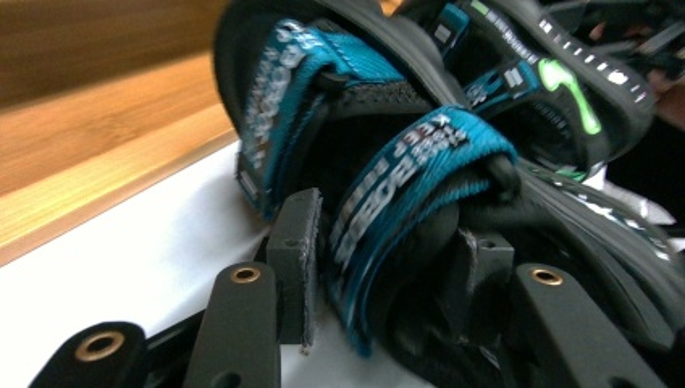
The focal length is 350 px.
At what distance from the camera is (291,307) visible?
0.07 m

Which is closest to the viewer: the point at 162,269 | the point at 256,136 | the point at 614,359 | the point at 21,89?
the point at 614,359

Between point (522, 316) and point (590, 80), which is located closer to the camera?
point (522, 316)

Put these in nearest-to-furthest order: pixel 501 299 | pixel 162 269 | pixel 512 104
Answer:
pixel 501 299 < pixel 162 269 < pixel 512 104

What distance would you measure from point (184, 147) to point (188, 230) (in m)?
0.04

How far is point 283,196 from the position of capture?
11.4 centimetres

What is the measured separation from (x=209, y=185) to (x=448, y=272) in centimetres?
12.3

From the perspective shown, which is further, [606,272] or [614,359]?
[606,272]

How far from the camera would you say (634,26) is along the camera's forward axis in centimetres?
27.6

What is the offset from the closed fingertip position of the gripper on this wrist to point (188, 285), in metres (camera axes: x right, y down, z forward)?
(-0.069, 0.028, 0.021)

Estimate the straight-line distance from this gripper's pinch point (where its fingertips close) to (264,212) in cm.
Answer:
3.9

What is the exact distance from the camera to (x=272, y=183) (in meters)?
0.11

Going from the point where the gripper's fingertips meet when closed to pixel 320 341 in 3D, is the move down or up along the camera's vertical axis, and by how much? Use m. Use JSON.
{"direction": "down", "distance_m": 0.050}

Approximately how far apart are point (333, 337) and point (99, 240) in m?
0.10

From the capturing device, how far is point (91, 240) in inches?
5.29

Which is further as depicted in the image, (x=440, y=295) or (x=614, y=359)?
(x=440, y=295)

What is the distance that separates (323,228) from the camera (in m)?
0.10

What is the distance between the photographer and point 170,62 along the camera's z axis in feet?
0.69

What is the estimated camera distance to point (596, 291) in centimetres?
8.0

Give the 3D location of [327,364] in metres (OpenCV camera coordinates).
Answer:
(-0.006, 0.064, 0.131)

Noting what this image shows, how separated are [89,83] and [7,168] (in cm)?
6.4

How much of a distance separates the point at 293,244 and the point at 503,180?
0.169 feet

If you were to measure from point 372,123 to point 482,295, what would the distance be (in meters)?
0.05

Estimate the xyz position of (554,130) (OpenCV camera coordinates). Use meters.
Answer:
(0.130, -0.039, 0.213)

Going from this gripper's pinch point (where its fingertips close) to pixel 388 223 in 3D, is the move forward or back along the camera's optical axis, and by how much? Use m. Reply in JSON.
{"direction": "back", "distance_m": 0.020}

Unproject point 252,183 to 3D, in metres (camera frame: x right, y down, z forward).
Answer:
(-0.032, -0.004, 0.123)

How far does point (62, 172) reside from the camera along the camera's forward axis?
143 mm
